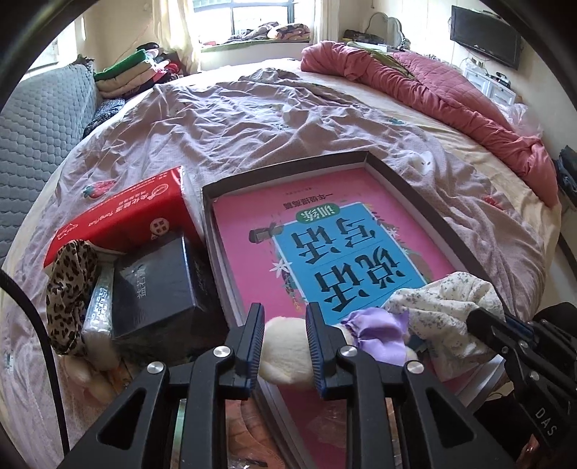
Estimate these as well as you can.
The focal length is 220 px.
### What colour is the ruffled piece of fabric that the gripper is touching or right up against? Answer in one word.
Purple

### Guess how far point 347,99 is from the lens. Report lengths in mm. Digits only.
513

### Please give distance of the purple ruffle seen at 379,328 from the black box seen at 155,285. Report lengths in mm. Digits only.
146

### What depth does the camera see the point seen at 440,310 at in mm? Digits only.
115

### Checking: how far is the dark shallow box seen at 289,170 from the point seen at 440,310 in mm? Digits only.
218

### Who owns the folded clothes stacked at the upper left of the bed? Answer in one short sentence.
I can't tell from the photo who owns them.

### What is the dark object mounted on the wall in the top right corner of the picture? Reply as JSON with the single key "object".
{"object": "television"}

